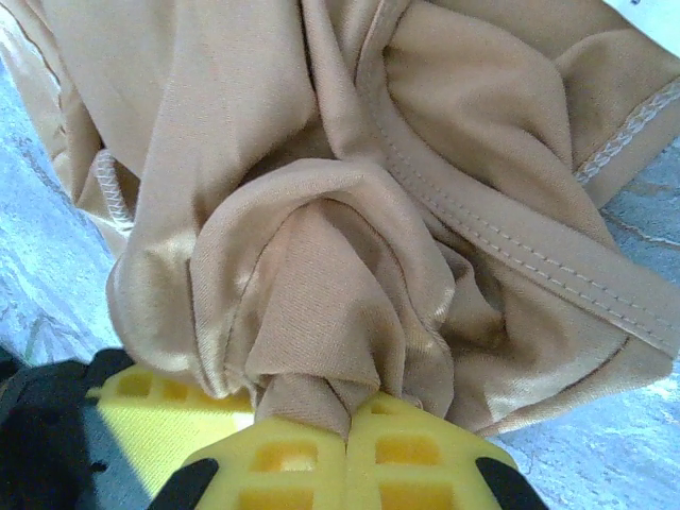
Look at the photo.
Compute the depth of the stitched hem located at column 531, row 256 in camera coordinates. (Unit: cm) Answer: 9.4 cm
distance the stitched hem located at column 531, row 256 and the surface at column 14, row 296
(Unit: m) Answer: 0.421 m
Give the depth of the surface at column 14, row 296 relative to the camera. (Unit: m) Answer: 0.356 m
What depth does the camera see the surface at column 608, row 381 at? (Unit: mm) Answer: 98 mm
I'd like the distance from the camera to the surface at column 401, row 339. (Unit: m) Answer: 0.087 m
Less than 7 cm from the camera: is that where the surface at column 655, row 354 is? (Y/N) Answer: N
